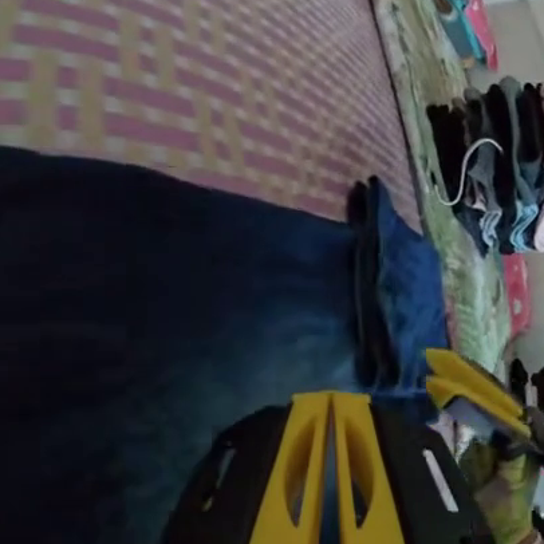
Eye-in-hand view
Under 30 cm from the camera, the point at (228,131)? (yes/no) Yes
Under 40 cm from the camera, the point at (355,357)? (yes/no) Yes
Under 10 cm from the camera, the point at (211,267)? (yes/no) No
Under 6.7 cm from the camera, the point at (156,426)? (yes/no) No
